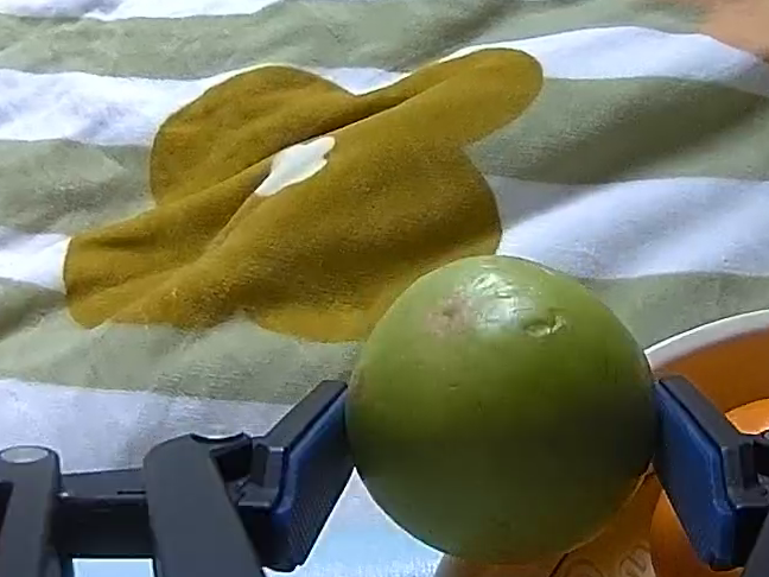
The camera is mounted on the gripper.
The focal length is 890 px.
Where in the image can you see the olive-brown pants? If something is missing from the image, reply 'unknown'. unknown
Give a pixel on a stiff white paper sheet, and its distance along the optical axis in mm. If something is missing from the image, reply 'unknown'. unknown
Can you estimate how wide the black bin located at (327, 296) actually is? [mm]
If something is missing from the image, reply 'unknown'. unknown
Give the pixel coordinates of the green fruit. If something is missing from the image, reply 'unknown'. (502, 406)
